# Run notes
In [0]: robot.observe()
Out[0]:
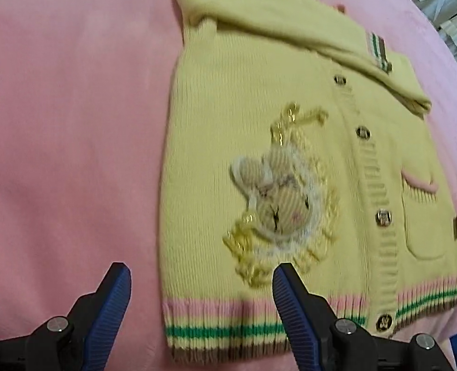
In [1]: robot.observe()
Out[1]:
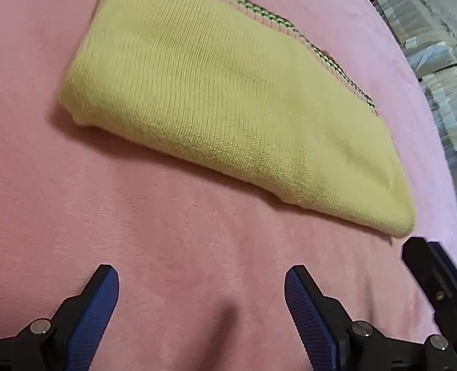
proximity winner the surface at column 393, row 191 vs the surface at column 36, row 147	the surface at column 36, row 147
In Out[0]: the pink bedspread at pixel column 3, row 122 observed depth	0.133 m
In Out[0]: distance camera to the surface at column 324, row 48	0.272 m
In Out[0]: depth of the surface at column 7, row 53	0.150 m
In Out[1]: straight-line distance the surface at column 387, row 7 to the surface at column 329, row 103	1.939 m
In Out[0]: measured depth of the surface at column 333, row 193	0.192 m
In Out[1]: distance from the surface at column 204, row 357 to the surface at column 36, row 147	0.127 m
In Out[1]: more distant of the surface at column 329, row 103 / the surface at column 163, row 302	the surface at column 329, row 103
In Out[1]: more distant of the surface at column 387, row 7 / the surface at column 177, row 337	the surface at column 387, row 7
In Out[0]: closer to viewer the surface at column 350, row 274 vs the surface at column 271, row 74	the surface at column 350, row 274
